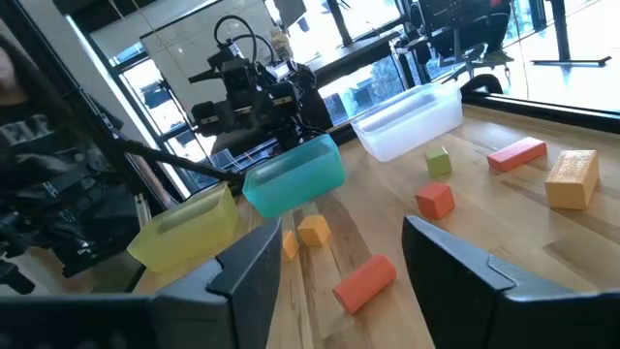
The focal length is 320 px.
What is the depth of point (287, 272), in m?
0.413
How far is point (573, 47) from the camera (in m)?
2.871
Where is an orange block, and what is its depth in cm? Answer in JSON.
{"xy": [373, 275], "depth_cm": 30.8}
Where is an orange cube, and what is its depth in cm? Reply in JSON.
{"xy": [313, 229], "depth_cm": 42.6}
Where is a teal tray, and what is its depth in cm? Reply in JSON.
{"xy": [297, 175], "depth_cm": 55.0}
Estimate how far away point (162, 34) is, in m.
3.048
